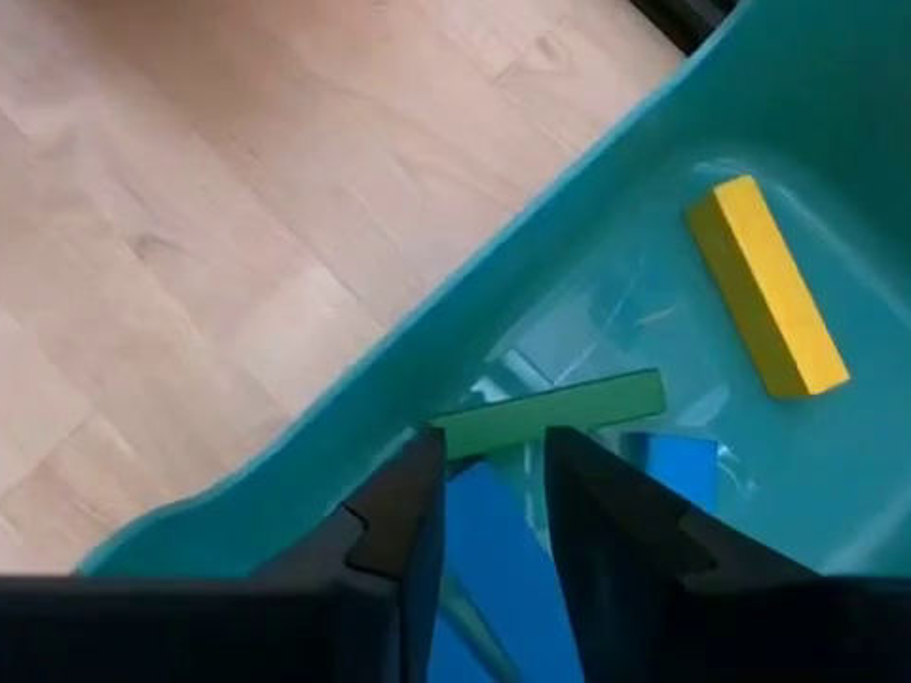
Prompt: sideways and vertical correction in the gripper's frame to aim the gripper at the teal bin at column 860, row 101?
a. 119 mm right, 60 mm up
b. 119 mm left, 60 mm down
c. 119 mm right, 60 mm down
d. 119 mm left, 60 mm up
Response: a

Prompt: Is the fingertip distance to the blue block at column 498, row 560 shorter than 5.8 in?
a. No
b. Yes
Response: b

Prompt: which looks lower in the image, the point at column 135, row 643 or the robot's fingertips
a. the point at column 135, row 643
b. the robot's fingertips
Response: a

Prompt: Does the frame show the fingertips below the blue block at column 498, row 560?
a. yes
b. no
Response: b

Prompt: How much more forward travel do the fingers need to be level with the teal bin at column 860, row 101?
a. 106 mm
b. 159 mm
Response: a

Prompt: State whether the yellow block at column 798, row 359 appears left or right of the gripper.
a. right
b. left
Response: a

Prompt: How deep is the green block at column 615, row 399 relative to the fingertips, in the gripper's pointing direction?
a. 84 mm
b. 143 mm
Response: a

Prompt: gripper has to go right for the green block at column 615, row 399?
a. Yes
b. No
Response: a

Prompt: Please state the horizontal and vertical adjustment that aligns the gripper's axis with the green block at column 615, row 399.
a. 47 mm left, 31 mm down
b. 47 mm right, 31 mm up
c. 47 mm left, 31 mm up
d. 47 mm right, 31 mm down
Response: d

